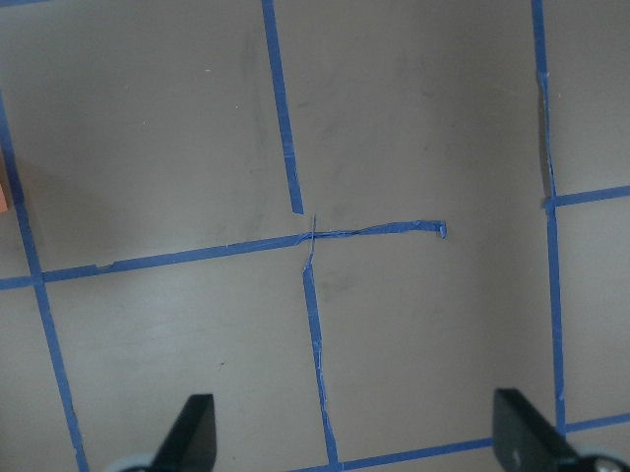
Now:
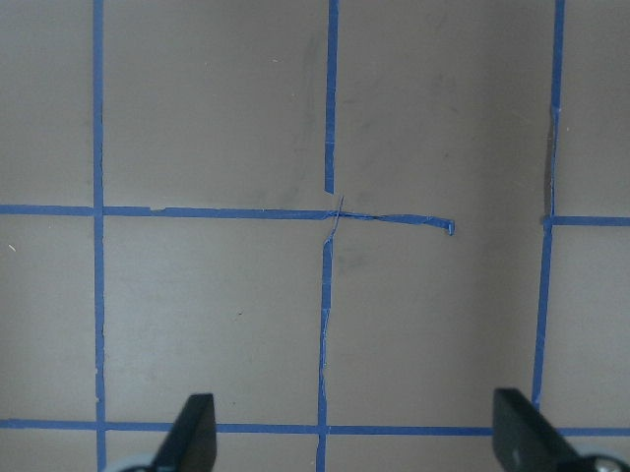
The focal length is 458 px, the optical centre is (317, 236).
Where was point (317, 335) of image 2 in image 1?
[312, 372]
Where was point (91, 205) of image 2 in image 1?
[27, 273]
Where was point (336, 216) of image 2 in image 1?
[311, 239]
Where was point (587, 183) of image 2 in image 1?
[588, 154]
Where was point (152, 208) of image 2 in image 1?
[98, 266]
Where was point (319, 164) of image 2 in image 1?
[281, 183]
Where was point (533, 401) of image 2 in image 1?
[556, 399]
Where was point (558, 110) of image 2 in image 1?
[546, 75]
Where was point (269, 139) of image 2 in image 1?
[218, 163]
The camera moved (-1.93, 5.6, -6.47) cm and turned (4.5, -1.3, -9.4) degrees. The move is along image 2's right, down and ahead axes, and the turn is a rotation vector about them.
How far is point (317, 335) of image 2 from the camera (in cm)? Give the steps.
In image 1: (312, 372)
Lens distortion: small
With the camera's turn undone = (312, 372) rotated by (-4.5, 1.3, 9.4) degrees = (297, 410)
Disparity in y = 410 - 335 = 75 px
Pixels from centre = 410 - 236 = 174 px
Depth = (focal length · move down - pixels from centre · move ahead) / disparity = (458 · 5.6 - 174 · (-6.47)) / 75 = (2564.8 - (-1125.78)) / 75 = 3690.58 / 75 = 49.2 cm
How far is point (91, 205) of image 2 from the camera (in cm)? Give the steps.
In image 1: (27, 273)
Lens distortion: small
With the camera's turn undone = (27, 273) rotated by (-4.5, 1.3, 9.4) degrees = (35, 262)
Disparity in y = 262 - 205 = 57 px
Pixels from centre = 262 - 236 = 26 px
Depth = (focal length · move down - pixels from centre · move ahead) / disparity = (458 · 5.6 - 26 · (-6.47)) / 57 = (2564.8 - (-168.22)) / 57 = 2733.02 / 57 = 47.9 cm
